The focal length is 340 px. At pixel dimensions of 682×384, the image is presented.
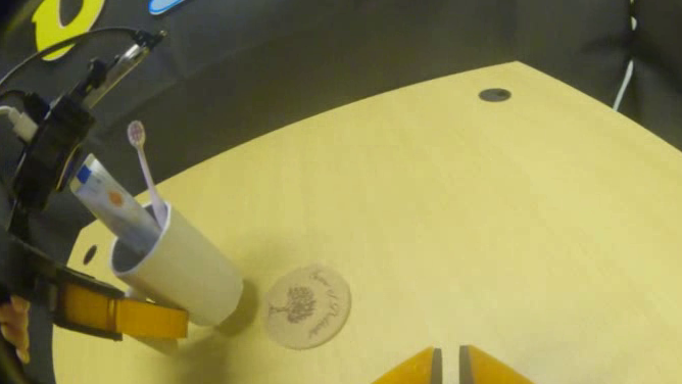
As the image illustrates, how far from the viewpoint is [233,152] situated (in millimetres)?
618

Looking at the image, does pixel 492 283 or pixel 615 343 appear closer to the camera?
pixel 615 343

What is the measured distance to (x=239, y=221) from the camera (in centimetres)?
43.5

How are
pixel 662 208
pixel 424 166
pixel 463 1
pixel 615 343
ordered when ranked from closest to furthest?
pixel 615 343 < pixel 662 208 < pixel 424 166 < pixel 463 1

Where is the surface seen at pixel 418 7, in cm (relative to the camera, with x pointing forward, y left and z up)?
(48.8, -10.5, 37.2)

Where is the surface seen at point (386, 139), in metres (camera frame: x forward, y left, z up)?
(0.469, -0.064, 0.087)

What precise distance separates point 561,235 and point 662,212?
4.79 inches

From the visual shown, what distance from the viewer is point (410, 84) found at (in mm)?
597

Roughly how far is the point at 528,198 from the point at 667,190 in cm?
16.8

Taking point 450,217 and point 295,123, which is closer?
point 450,217

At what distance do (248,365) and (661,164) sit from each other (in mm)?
517

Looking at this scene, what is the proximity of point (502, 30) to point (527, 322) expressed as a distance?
0.607 m

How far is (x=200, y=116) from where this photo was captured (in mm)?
583

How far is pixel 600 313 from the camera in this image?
174 millimetres

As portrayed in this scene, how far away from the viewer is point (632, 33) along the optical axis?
38.1cm

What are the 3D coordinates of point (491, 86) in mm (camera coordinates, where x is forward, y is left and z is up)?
(514, -255, 221)

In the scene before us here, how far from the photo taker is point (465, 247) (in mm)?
282

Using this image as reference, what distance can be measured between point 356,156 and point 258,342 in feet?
0.979

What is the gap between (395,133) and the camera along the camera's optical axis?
0.475 m

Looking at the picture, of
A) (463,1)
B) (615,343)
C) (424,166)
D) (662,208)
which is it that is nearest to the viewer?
(615,343)

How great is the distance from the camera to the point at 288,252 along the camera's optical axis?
35.7cm

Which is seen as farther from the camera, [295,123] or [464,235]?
[295,123]

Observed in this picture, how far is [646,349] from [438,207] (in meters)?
0.254
